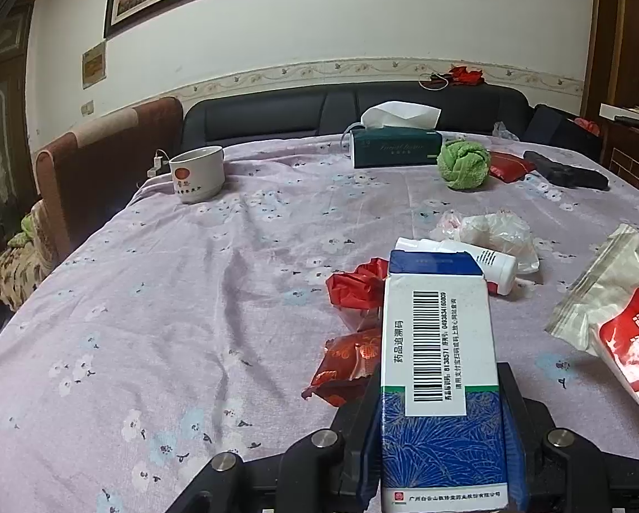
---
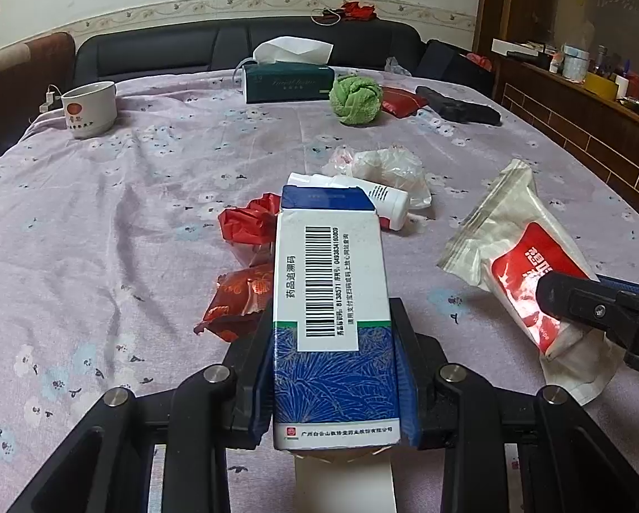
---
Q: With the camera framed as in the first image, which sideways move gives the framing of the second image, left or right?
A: right
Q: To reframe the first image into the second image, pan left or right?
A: right
